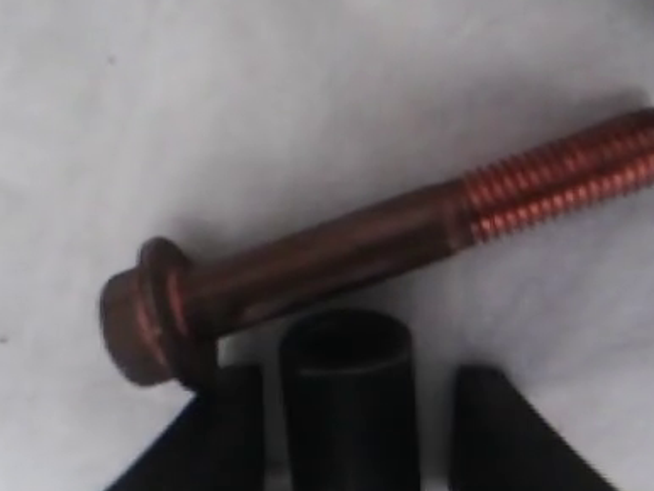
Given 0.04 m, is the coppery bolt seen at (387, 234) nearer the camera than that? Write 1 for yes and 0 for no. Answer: 0
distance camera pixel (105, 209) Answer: 0.113 m
